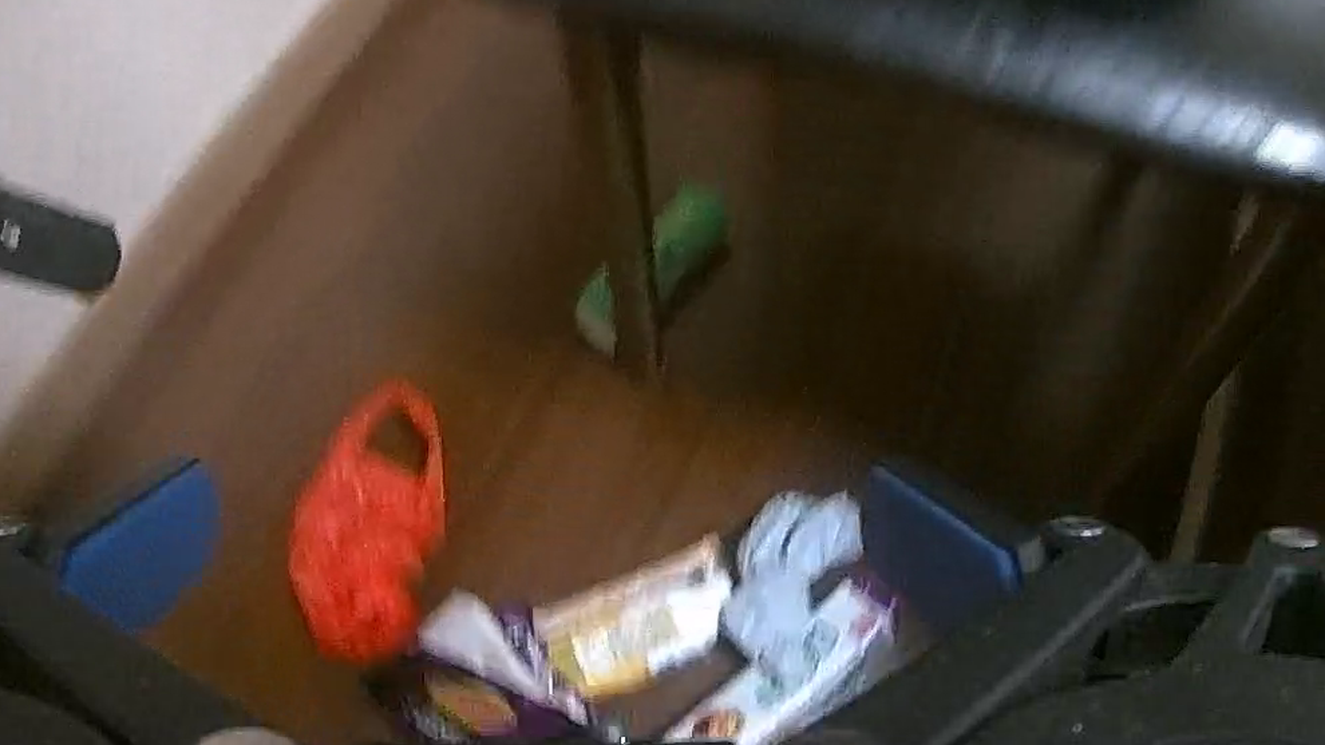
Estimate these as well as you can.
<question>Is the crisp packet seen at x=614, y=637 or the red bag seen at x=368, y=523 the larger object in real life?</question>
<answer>the red bag</answer>
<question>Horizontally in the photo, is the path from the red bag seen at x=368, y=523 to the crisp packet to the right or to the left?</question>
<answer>right</answer>
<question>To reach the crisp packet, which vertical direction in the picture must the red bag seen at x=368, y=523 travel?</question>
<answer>down</answer>
